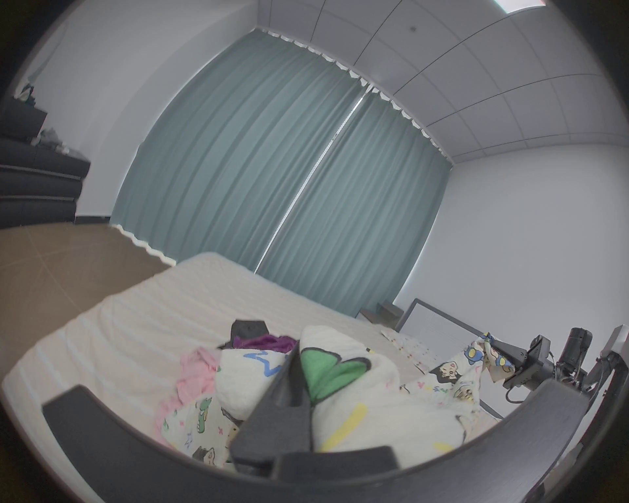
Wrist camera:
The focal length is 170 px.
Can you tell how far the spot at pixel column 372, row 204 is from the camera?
Roughly 66.4 inches
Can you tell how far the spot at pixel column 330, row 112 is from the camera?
Roughly 56.2 inches
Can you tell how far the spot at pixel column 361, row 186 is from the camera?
Roughly 64.0 inches
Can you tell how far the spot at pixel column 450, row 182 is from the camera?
Roughly 73.1 inches
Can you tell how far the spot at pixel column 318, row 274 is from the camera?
Roughly 65.2 inches
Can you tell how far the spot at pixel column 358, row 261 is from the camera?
Roughly 68.8 inches
